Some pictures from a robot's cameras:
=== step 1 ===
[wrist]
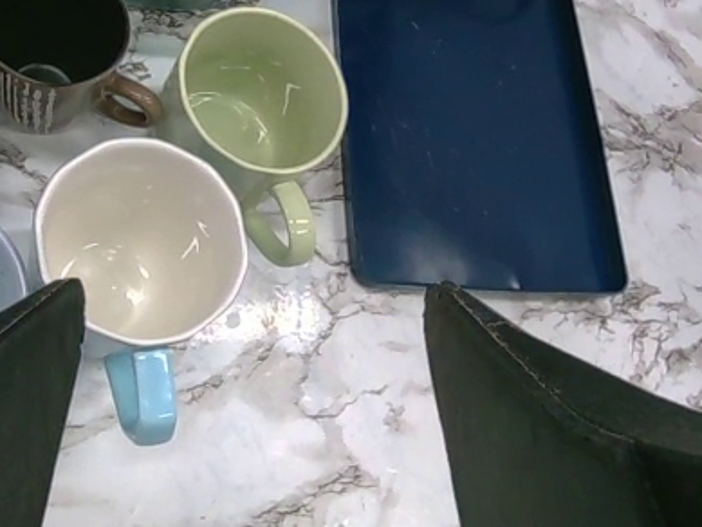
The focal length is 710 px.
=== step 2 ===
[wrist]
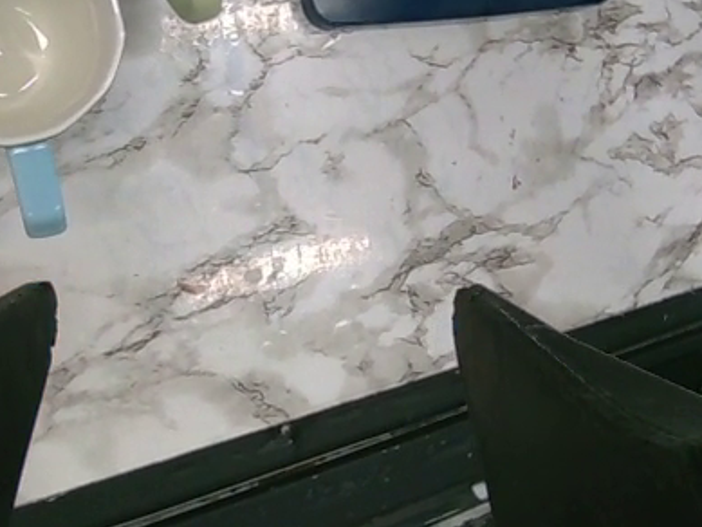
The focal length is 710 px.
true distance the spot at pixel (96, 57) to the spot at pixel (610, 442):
0.220 meters.
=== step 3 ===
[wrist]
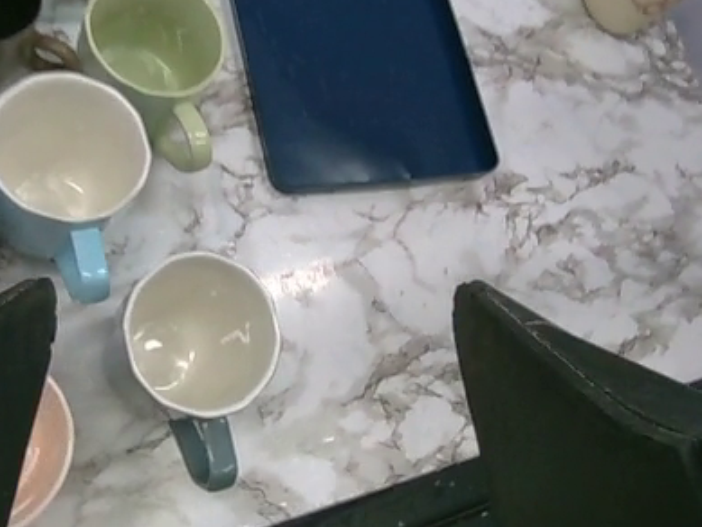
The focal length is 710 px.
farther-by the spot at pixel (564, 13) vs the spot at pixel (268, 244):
0.225 meters.
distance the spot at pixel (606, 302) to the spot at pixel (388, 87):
0.271 meters.
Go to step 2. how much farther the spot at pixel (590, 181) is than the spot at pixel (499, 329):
0.366 meters.
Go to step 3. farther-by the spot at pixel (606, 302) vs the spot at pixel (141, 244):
0.189 meters.
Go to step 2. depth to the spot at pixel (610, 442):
0.084 meters.
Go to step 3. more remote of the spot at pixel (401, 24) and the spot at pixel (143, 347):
The spot at pixel (401, 24).
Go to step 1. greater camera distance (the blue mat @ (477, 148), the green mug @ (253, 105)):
The blue mat.
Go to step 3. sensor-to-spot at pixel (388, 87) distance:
0.594 meters.
